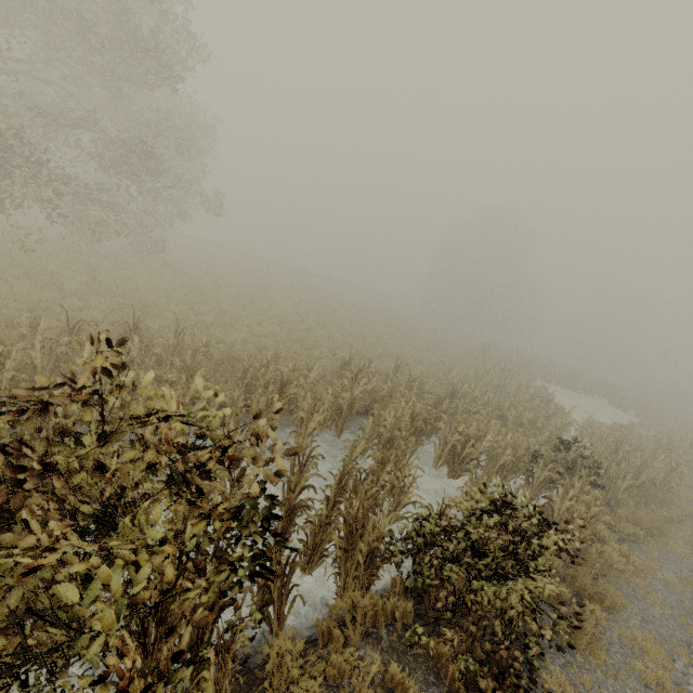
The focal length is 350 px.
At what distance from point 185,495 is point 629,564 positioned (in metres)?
10.7

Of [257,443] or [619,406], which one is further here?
[619,406]

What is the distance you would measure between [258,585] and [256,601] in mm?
284

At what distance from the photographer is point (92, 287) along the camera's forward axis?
48.4 feet

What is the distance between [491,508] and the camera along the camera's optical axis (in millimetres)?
4875

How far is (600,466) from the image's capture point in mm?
10617

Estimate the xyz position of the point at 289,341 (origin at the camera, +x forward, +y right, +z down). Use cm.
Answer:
(1638, -269, -23)

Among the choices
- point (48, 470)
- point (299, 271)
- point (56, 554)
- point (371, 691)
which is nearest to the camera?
point (56, 554)

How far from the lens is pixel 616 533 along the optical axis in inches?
390

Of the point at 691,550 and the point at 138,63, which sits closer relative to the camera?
the point at 691,550

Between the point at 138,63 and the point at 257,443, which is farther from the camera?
the point at 138,63

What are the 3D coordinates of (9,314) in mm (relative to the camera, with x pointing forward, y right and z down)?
(10133, -9864, -934)

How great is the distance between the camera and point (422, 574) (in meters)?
5.42

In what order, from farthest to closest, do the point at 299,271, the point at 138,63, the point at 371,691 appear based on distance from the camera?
the point at 299,271
the point at 138,63
the point at 371,691

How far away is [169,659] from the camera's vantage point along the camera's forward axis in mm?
1929

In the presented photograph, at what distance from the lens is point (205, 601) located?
2.99 m

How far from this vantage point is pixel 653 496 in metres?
12.9

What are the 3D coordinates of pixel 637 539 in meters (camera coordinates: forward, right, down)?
(10.12, 8.50, 5.65)
